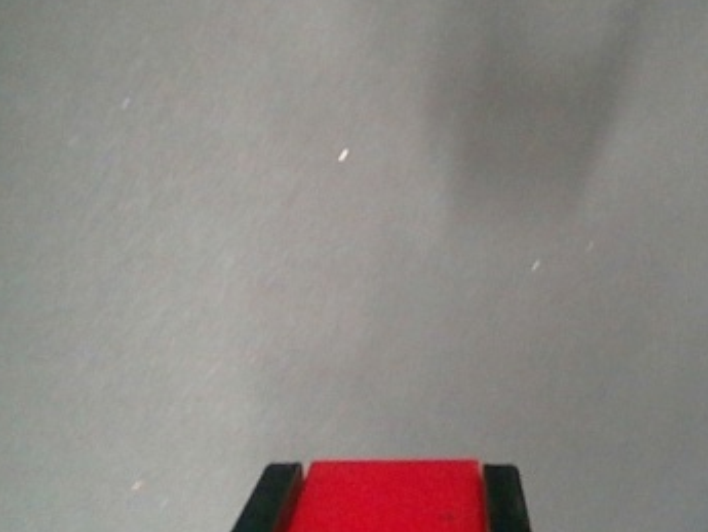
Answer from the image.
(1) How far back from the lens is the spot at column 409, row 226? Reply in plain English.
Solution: Estimated at 247 mm.
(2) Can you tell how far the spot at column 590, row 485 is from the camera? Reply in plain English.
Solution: Approximately 288 mm.
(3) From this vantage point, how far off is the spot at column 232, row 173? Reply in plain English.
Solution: The spot at column 232, row 173 sits about 243 mm away.
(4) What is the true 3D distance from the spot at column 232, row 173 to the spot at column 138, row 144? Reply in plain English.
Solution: Roughly 29 mm in a straight line.
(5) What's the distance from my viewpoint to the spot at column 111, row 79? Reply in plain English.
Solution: Maybe 232 mm.
